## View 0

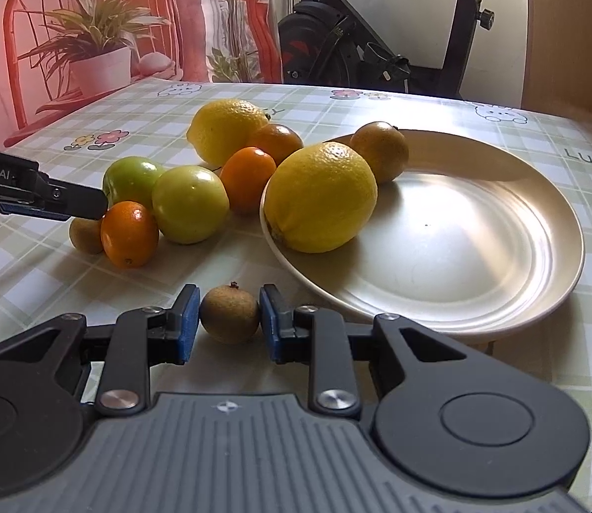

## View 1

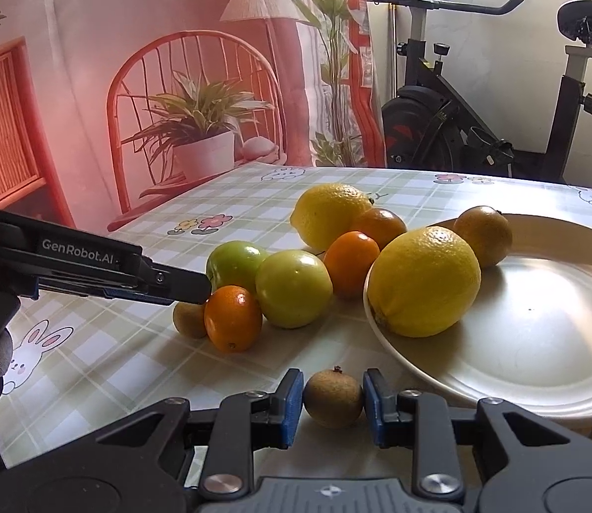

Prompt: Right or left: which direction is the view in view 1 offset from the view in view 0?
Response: Left.

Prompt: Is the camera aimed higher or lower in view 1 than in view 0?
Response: Higher.

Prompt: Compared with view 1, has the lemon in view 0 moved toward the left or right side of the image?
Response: Left.

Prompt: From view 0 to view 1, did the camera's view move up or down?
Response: Up.

